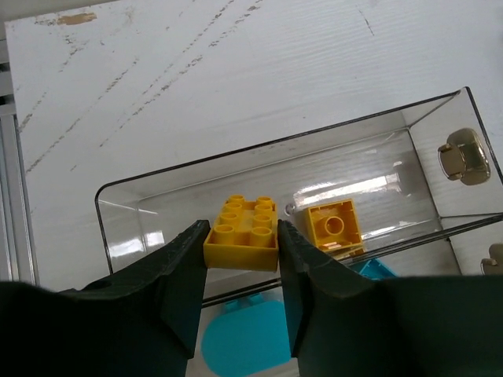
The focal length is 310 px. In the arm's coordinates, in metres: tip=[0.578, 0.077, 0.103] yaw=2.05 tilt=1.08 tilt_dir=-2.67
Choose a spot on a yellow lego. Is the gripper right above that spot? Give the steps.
Yellow lego: pixel (334, 233)
Where the gripper would land: (241, 226)
Gap right in the image: about 0.062 m
Gap up in the image: about -0.001 m
Image right, in the arm's axes = (cos(yaw), sin(yaw)) = (cos(2.05), sin(2.05)) = (-0.461, 0.887)
Image up, in the arm's axes = (-sin(yaw), cos(yaw)) = (-0.887, -0.461)
Move = gap right * image right + gap up * image up = 0.062 * (-0.461, 0.887) + (-0.001) * (-0.887, -0.461) = (-0.028, 0.055) m
Target = tip + move = (0.578, 0.077) + (-0.028, 0.055) = (0.550, 0.132) m
Distance to move = sqrt((-0.028)^2 + 0.055^2) = 0.062 m
Lined up (within 0.02 m)? 0.062 >= 0.02, so no
